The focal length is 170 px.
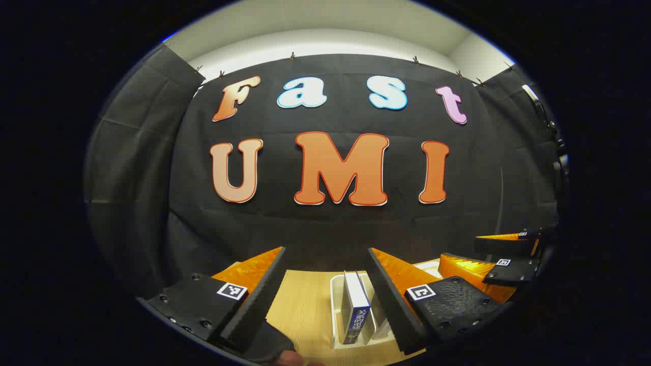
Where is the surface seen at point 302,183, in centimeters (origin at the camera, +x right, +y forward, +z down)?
(-8.8, 65.0, -0.5)

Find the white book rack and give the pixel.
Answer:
(334,300)

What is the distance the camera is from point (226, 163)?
2.233 feet

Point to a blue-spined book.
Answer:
(354,315)

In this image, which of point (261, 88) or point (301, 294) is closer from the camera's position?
point (301, 294)

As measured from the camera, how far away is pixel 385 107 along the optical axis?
0.631m

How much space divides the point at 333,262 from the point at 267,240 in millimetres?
325

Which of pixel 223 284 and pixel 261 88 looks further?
pixel 261 88

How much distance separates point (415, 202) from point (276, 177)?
614 millimetres

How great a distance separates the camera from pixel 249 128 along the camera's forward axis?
67.3cm

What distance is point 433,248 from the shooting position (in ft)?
2.112

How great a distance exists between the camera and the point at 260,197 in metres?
0.671

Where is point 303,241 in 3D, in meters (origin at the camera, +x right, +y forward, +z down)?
(-0.094, 0.669, 0.280)

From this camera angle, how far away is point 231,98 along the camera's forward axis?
2.238 ft

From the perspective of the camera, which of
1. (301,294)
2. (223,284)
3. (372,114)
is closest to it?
(223,284)

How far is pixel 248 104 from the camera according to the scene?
2.220ft

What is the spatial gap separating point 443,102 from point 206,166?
52.43 inches

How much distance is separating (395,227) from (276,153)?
634 millimetres

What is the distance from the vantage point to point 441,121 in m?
0.595
